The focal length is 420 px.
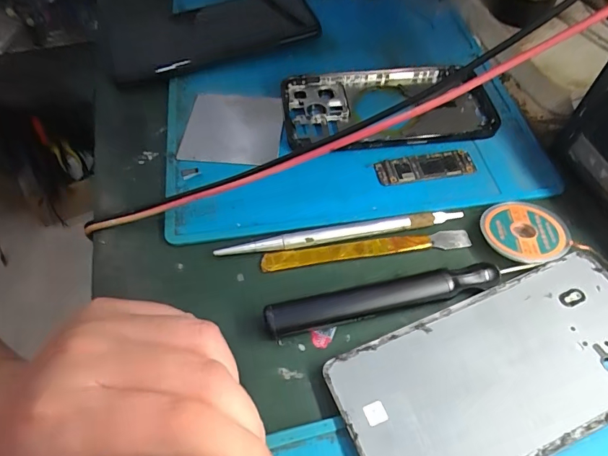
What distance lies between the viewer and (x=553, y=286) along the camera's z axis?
219 millimetres

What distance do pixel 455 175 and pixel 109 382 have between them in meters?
0.221

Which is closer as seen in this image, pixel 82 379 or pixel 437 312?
pixel 82 379

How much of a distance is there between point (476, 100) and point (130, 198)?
24.5 centimetres

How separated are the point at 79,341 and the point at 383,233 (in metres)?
0.162

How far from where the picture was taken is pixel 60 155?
1.156m

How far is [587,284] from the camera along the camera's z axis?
0.718ft

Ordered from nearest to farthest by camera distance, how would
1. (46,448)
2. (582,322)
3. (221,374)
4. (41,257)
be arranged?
(46,448) < (221,374) < (582,322) < (41,257)

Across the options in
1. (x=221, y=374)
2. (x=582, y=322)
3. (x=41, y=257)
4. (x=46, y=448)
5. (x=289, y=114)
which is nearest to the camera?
(x=46, y=448)

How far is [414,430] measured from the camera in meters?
0.181

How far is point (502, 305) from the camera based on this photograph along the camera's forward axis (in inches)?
8.47

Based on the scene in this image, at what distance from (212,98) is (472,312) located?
8.64 inches

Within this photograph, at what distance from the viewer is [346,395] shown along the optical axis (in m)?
0.191

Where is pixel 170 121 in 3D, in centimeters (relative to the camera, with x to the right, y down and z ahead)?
(-9.2, -7.4, 29.0)

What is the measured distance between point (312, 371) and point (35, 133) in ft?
4.160

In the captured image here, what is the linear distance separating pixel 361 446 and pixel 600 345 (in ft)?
0.412

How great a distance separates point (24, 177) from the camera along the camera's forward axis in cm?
113.1

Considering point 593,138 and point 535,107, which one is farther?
point 535,107

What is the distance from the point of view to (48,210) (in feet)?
3.662

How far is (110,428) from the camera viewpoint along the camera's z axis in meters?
0.132

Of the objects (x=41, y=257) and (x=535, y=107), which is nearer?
(x=535, y=107)

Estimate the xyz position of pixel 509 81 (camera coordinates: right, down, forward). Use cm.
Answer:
(15.8, -11.2, 32.1)

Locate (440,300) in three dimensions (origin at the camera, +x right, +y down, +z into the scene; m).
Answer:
(0.070, 0.037, 0.215)
